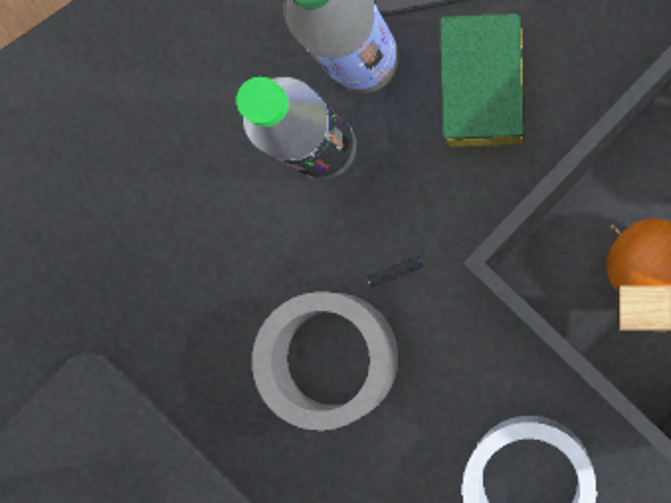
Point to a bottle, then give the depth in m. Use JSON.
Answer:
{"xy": [295, 127], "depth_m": 0.674}

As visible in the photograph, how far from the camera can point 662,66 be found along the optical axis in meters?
0.65

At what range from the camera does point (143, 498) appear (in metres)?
0.82

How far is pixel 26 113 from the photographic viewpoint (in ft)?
2.86

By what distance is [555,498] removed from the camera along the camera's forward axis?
76.2 cm

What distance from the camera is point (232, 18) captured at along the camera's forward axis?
841 millimetres

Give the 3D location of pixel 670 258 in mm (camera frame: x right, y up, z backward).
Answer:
(242, -5, -687)

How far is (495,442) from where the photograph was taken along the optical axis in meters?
0.73

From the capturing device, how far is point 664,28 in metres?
0.77

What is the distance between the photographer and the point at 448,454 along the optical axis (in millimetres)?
782
